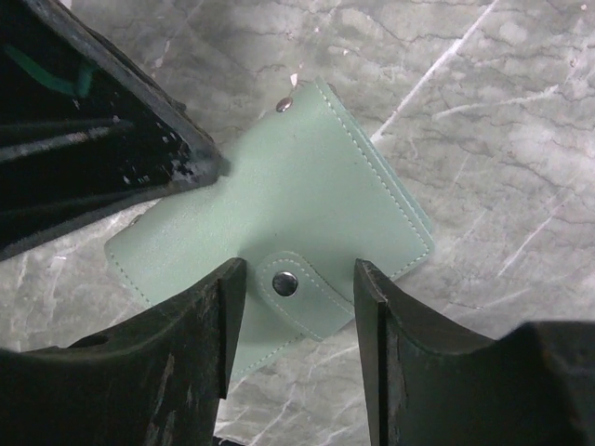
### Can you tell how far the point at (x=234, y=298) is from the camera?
About 135mm.

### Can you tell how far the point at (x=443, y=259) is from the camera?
About 164mm.

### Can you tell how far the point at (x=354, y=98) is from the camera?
About 149mm.

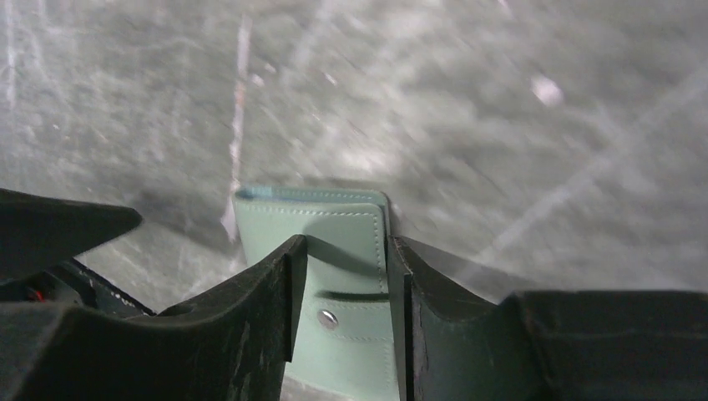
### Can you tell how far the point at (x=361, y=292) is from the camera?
About 153mm.

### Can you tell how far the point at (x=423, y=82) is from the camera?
About 126mm.

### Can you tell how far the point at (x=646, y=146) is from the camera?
About 106mm.

